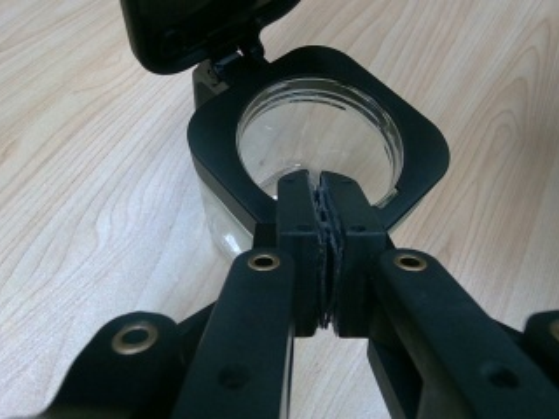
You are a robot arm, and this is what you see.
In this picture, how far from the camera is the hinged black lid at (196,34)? 130 mm or so.
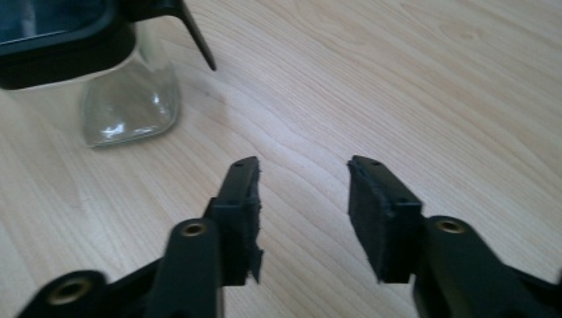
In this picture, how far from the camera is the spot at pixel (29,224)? 177 mm or so.
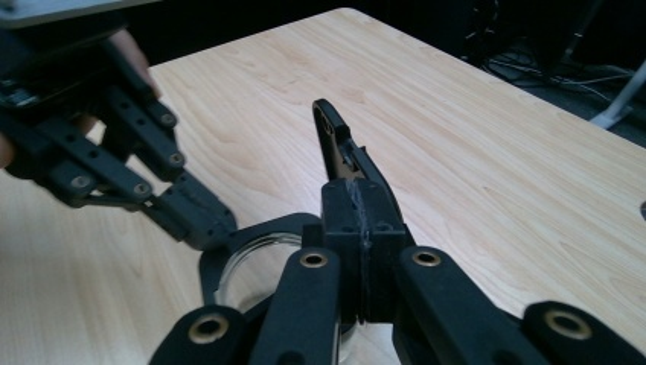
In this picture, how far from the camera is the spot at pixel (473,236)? 280 mm or so.
